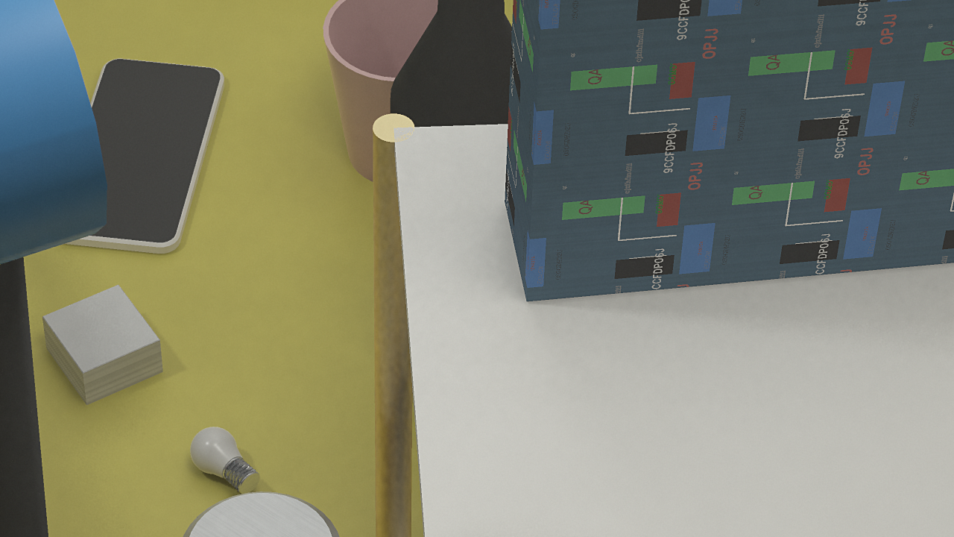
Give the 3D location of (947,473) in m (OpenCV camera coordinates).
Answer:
(0.174, 0.076, 0.992)

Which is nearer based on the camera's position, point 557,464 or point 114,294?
point 557,464

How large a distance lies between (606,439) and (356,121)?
0.53m

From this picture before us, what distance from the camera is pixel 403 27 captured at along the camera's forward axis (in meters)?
1.52

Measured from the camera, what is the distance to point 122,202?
4.920ft

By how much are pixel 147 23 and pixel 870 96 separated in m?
0.72

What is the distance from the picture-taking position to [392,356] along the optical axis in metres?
1.20

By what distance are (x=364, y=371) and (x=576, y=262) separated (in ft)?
1.34

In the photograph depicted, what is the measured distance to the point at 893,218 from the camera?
1.04 metres

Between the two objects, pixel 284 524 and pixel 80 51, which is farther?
pixel 80 51

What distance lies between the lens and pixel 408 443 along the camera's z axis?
4.110 feet

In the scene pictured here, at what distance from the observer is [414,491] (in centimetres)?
137.0

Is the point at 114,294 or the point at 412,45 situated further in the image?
the point at 412,45

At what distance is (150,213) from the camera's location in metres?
1.49

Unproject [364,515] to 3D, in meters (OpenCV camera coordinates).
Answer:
(-0.057, 0.125, 1.358)

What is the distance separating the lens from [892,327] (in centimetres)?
104.3

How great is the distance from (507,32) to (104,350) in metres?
0.29
